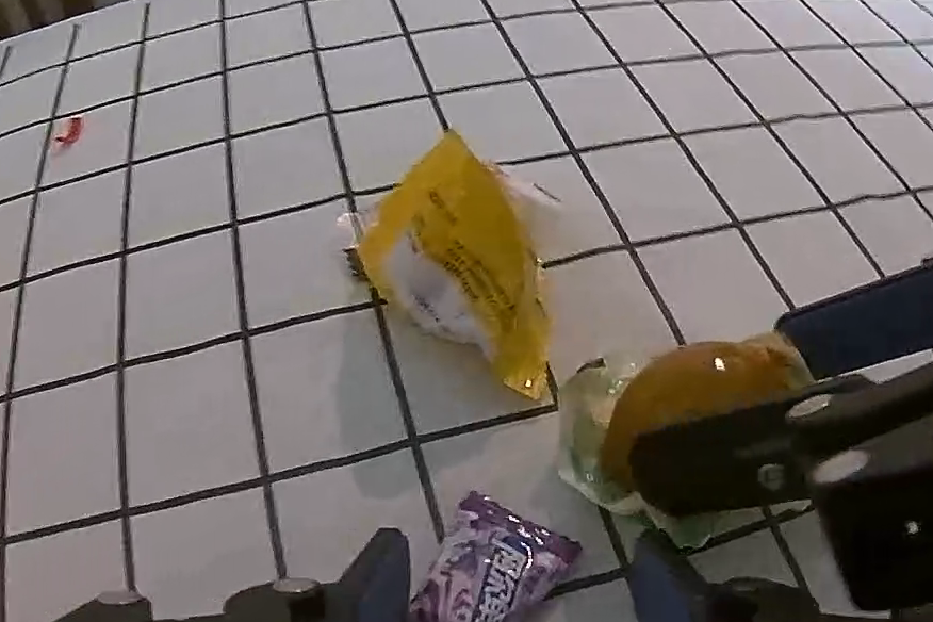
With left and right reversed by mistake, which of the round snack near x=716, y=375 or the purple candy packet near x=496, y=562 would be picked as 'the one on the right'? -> the purple candy packet
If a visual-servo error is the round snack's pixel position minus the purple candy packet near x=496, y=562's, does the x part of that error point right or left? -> right
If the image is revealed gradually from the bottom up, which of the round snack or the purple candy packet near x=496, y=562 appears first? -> the purple candy packet
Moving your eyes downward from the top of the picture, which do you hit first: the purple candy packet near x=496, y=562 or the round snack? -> the round snack
